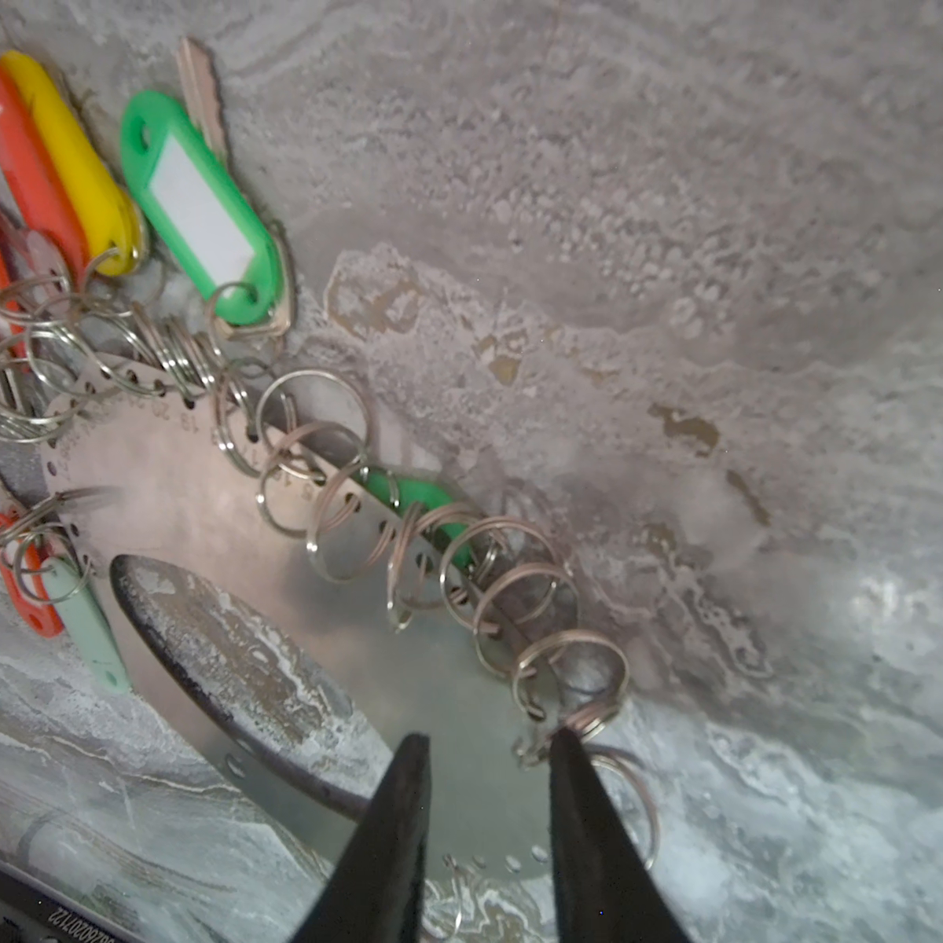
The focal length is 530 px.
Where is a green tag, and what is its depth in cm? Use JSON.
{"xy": [191, 201], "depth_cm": 10.9}
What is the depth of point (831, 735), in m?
0.09
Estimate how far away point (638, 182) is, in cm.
8.1
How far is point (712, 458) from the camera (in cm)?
8.8
